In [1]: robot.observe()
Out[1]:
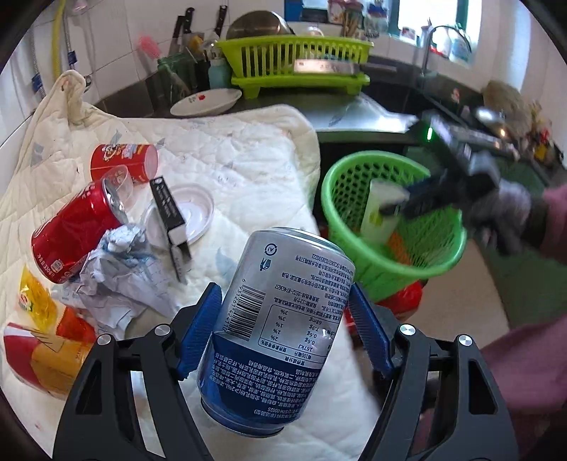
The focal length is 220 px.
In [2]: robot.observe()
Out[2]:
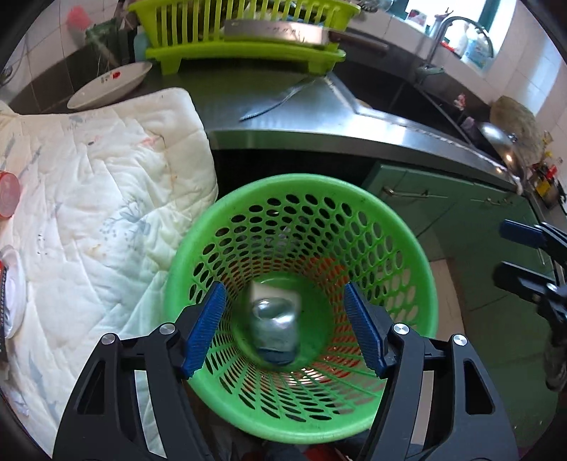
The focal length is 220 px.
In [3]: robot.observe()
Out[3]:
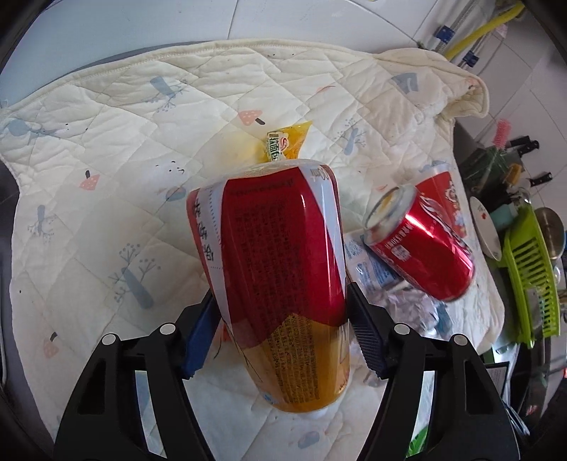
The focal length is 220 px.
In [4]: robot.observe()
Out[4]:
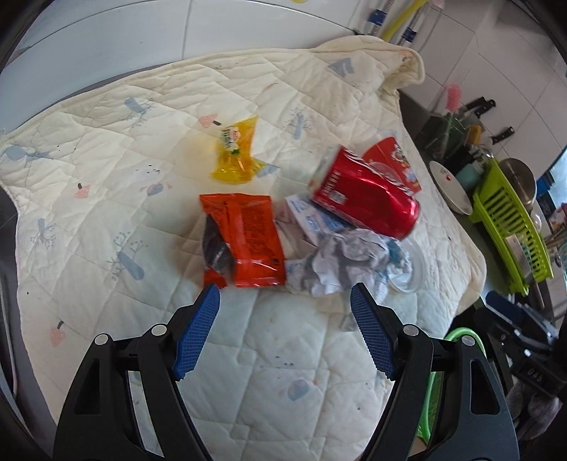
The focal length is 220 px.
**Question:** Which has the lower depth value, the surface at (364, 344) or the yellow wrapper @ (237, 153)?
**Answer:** the surface at (364, 344)

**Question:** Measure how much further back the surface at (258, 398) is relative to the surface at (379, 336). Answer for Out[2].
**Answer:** 3.6 inches

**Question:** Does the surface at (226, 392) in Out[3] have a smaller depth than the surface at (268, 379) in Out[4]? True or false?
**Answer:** true

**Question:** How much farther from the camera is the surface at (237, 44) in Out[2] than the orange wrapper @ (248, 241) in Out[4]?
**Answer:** 2.4 inches

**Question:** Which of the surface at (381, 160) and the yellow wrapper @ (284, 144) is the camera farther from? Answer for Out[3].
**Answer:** the surface at (381, 160)

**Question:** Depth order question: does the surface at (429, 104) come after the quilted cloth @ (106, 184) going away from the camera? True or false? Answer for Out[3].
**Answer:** true

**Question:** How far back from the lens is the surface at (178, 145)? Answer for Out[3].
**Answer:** 8.4 inches

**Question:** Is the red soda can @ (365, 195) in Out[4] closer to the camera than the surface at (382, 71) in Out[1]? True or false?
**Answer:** true

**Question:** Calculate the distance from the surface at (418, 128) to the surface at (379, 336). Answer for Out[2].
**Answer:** 16.0 inches

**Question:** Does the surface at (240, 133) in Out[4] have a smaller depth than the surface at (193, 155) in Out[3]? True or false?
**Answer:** false

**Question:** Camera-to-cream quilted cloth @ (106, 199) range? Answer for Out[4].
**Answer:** 7.9 inches

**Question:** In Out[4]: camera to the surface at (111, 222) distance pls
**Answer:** 7.5 inches

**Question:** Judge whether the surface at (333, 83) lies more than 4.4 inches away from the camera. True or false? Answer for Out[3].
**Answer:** true

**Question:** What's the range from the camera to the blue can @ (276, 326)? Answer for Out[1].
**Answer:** 3.6 inches

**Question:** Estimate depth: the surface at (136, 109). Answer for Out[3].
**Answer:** 6.8 inches

